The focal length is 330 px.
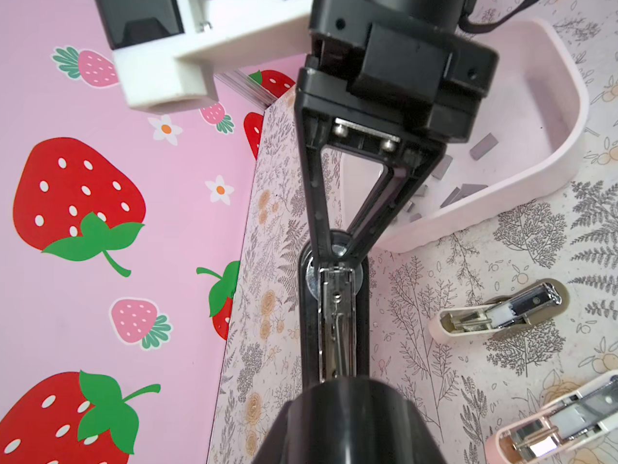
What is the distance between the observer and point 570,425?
7.85 inches

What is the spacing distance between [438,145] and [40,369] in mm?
588

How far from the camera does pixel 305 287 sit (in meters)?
0.162

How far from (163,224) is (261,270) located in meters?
0.201

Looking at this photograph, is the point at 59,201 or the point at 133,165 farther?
the point at 133,165

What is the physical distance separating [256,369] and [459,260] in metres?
0.358

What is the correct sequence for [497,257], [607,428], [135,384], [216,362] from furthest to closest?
1. [216,362]
2. [135,384]
3. [497,257]
4. [607,428]

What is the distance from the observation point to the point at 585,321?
0.223 meters

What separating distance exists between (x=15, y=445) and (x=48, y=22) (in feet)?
1.985

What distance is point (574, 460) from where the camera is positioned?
0.207 m

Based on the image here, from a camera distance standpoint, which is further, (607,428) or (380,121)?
(607,428)

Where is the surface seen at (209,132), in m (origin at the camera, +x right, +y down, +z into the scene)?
(-0.214, -0.206, 0.758)

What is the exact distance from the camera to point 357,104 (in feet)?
0.404

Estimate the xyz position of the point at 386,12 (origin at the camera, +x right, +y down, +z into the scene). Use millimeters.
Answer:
(25, -64, 98)

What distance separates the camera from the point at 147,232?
0.623 meters

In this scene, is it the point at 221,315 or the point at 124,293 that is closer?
the point at 124,293

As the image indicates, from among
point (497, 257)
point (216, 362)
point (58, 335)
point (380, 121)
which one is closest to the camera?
point (380, 121)

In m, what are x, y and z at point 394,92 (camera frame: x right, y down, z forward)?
(0.030, -0.045, 0.109)

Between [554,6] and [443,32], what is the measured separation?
1.156ft

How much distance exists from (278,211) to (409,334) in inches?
14.23

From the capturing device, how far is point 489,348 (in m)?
0.270

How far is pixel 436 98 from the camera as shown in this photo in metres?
0.110

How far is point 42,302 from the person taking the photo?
51.4 cm
